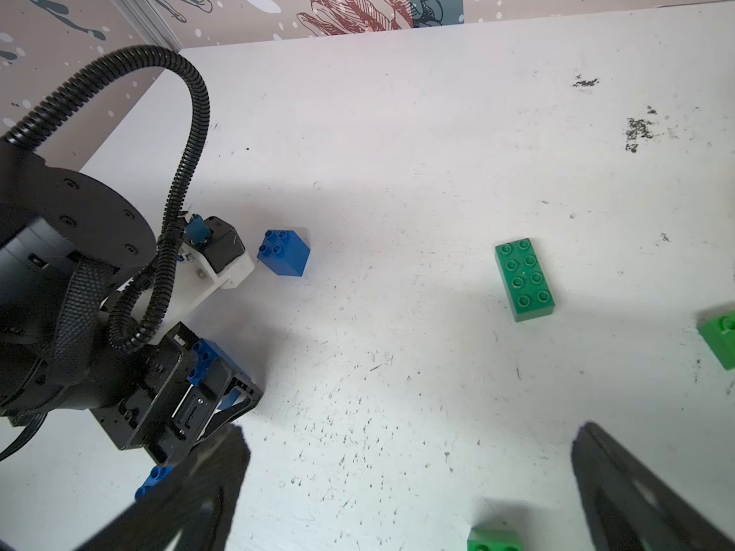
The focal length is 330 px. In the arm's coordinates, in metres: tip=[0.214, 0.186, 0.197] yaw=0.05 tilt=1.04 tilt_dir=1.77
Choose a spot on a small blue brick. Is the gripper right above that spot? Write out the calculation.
Small blue brick: at (284, 252)
Going straight down, the gripper lands at: (471, 462)
Offset right in the image ~ -0.167 m
Offset up in the image ~ 0.167 m
Image right, in the arm's axes = (cos(yaw), sin(yaw)) = (cos(0.05), sin(0.05)) = (0.999, 0.050)
Image up, in the arm's axes = (-sin(yaw), cos(yaw)) = (-0.050, 0.999)
Move = offset right * image right + offset up * image up = -0.167 * (0.999, 0.050) + 0.167 * (-0.050, 0.999) = (-0.175, 0.158) m
Goal = tip + move = (0.214, 0.186) + (-0.175, 0.158) = (0.039, 0.344) m
Length of the move = sqrt((-0.175)**2 + 0.158**2) = 0.236 m
Lined up (within 0.02 m)? 0.236 >= 0.02, so no
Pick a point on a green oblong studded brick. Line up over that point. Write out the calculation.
Green oblong studded brick: at (519, 264)
Going straight down, the gripper lands at: (471, 462)
Offset right in the image ~ 0.056 m
Offset up in the image ~ 0.138 m
Image right, in the arm's axes = (cos(yaw), sin(yaw)) = (cos(0.05), sin(0.05)) = (0.999, 0.050)
Image up, in the arm's axes = (-sin(yaw), cos(yaw)) = (-0.050, 0.999)
Move = offset right * image right + offset up * image up = 0.056 * (0.999, 0.050) + 0.138 * (-0.050, 0.999) = (0.049, 0.141) m
Goal = tip + move = (0.214, 0.186) + (0.049, 0.141) = (0.263, 0.327) m
Length of the move = sqrt(0.049**2 + 0.141**2) = 0.149 m
Lined up already (within 0.02 m)? 0.149 >= 0.02, so no
